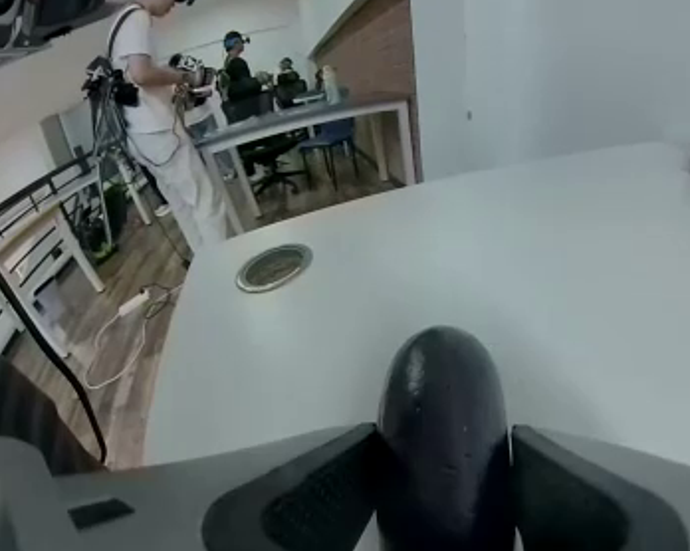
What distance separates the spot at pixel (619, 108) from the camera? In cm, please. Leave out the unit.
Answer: 46.2
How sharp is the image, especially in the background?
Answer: The image is rather soft, and the background people and objects lack fine detail.
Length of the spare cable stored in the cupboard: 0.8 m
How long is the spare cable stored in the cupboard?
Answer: 0.8 m
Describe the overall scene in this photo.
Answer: A gripper holds a dark, rounded, glossy object above a white tabletop with a round fitting set into it. Behind it is a room with a wood-look floor, where a person in white stands near another table and people in dark clothes are further back. Cables and a white power strip lie on the floor to the left.
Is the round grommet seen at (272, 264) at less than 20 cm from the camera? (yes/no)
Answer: No
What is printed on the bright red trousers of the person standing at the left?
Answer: The trousers are white, not red.
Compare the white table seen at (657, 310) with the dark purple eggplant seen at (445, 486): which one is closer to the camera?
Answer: dark purple eggplant
